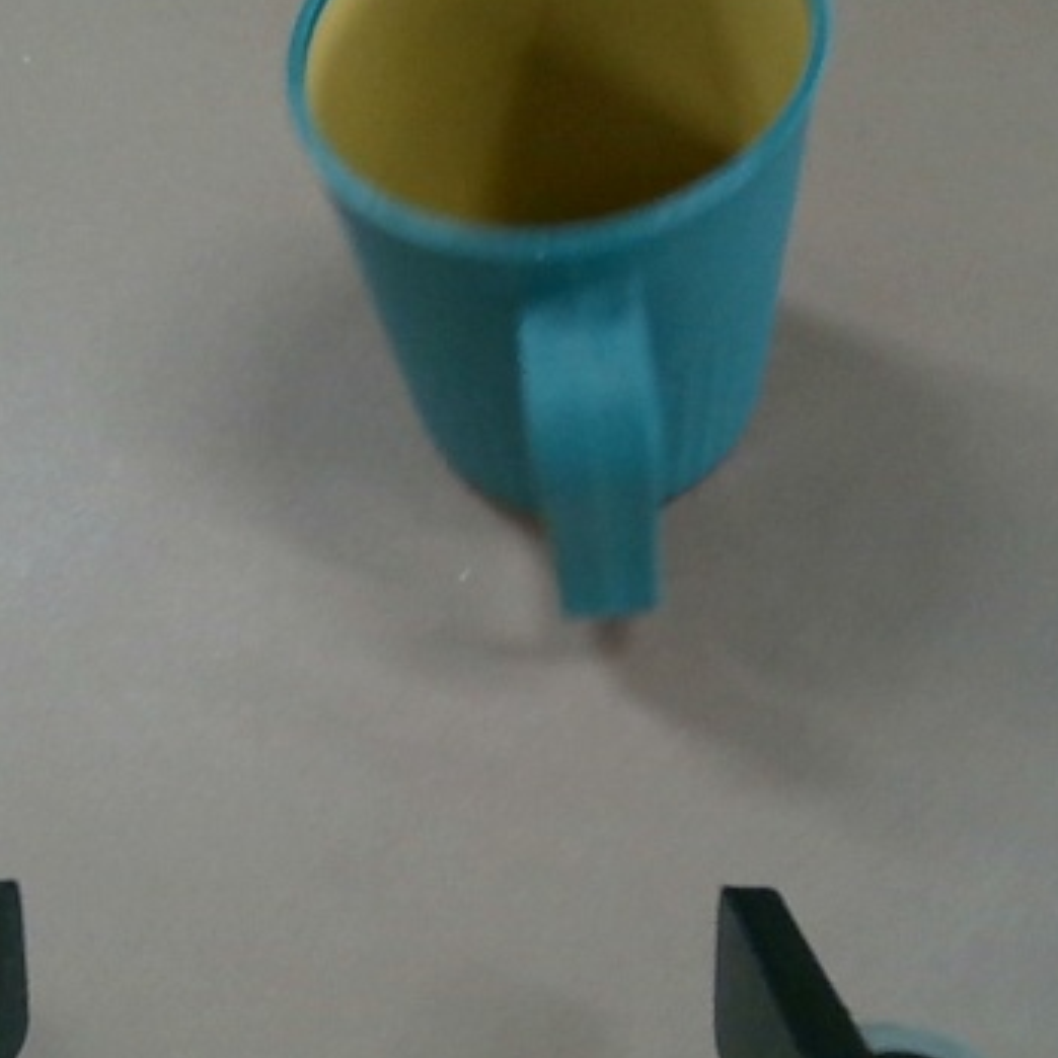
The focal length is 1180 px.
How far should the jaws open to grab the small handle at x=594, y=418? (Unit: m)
0.018
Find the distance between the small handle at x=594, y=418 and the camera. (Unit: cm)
16.2
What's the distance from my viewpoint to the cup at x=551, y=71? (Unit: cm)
22.3
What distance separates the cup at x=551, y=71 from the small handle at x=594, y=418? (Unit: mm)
93
